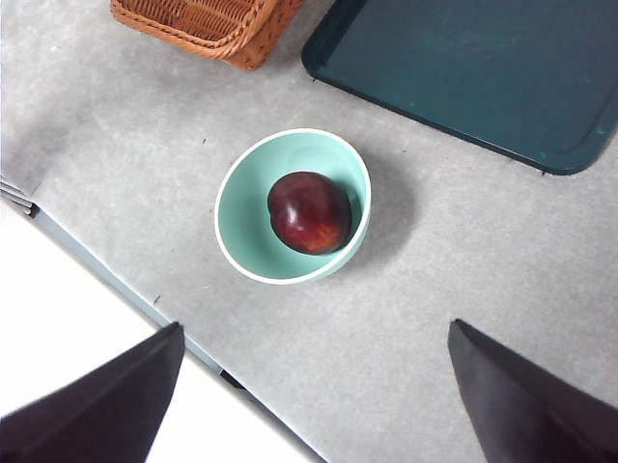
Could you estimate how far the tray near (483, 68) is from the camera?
13.9 inches
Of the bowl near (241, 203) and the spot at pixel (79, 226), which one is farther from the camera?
the spot at pixel (79, 226)
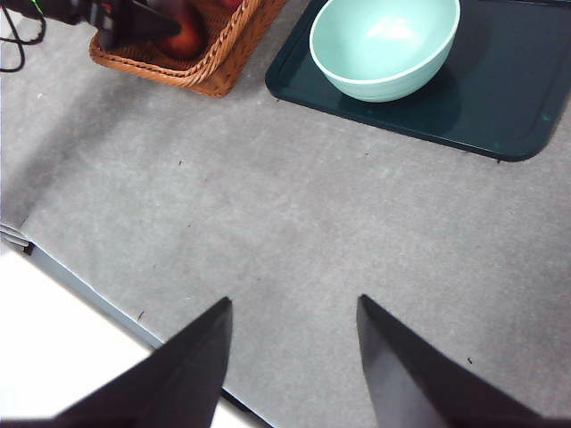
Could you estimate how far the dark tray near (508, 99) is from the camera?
12.7 inches
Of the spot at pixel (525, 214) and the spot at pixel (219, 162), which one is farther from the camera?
the spot at pixel (219, 162)
